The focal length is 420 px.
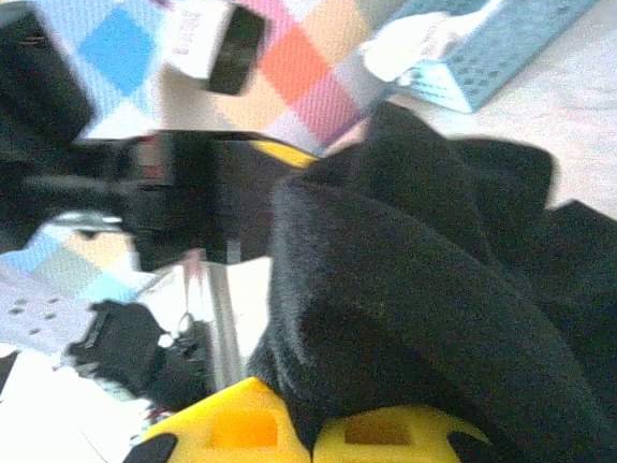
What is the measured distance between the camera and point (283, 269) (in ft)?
0.238

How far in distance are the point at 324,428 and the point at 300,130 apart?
0.671m

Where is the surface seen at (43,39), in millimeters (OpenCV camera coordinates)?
(-127, -92, 198)

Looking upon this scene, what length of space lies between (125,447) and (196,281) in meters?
0.247

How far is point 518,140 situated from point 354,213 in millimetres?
420

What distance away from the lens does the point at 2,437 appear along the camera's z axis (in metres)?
0.764

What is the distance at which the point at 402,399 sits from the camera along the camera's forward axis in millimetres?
68

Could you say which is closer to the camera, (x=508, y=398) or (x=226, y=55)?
(x=508, y=398)

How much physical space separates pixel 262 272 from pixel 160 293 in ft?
0.821

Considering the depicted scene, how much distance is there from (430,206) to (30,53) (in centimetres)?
20.2

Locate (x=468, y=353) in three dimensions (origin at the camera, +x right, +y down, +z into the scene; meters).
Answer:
(0.025, 0.019, 0.065)

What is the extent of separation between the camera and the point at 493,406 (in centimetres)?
6.5

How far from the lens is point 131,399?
0.432 m

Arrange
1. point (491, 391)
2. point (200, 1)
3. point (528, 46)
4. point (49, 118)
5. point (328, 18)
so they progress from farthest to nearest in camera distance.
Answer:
point (328, 18)
point (528, 46)
point (49, 118)
point (200, 1)
point (491, 391)

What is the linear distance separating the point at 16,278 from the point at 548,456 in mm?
476

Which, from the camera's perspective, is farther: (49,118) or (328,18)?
(328,18)

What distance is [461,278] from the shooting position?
0.069 meters

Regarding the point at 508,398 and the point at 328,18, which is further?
the point at 328,18

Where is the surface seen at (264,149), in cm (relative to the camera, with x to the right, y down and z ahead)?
(-2.0, -3.8, 19.5)

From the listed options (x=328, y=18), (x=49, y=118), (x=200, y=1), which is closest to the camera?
(x=200, y=1)

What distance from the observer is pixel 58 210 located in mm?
233

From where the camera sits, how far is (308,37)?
63.3cm

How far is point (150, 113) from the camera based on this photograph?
62.7 centimetres
